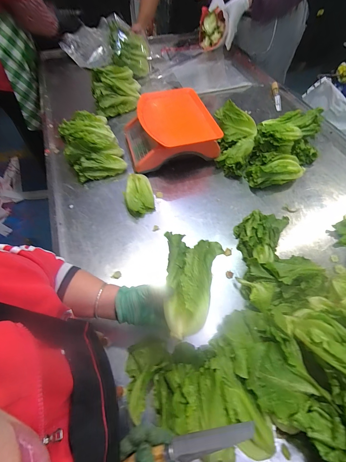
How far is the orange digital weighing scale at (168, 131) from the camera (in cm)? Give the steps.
Edge pixels: (128, 148), (221, 129)
Physical size: about 32.9 cm
Size in the image = sqrt((221 - 128)^2 + (148 - 129)^2) = 95 px
Focal length: about 220 px
Depth = focal length * physical size / size in the image = 220 * 32.9 / 95 = 76.2 cm
